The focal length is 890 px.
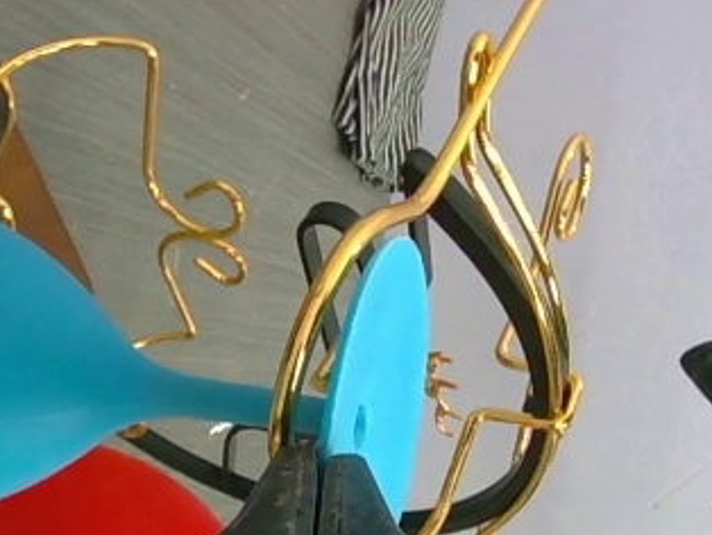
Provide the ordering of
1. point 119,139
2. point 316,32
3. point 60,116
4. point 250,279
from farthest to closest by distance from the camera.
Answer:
1. point 316,32
2. point 250,279
3. point 119,139
4. point 60,116

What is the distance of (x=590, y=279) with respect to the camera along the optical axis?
3.040 feet

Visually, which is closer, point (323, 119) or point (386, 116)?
point (323, 119)

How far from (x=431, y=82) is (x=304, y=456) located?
3.025 feet

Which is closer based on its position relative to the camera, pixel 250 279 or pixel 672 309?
pixel 250 279

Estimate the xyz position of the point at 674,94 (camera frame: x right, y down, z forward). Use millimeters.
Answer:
(321, -173, 927)

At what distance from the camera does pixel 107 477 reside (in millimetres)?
287

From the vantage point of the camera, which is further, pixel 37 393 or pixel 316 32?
pixel 316 32

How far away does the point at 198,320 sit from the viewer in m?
0.62

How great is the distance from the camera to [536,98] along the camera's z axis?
97.6 centimetres

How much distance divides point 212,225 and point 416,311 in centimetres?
45.3

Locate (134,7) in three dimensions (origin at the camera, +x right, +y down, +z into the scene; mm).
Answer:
(-128, -149, 523)

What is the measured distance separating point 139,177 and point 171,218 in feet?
0.14

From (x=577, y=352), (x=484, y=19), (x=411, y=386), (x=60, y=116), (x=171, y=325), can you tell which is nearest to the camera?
(x=411, y=386)

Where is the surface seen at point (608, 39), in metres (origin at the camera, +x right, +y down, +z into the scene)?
(0.262, -0.235, 0.959)

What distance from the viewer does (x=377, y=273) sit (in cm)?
16.3

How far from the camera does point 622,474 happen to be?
886 millimetres

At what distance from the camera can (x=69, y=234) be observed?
466mm

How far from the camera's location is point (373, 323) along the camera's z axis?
0.17 metres

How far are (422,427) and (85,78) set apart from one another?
58.2 centimetres

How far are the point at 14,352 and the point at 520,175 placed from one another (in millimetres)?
842

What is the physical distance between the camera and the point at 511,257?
10.37 inches

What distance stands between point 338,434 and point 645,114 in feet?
2.83
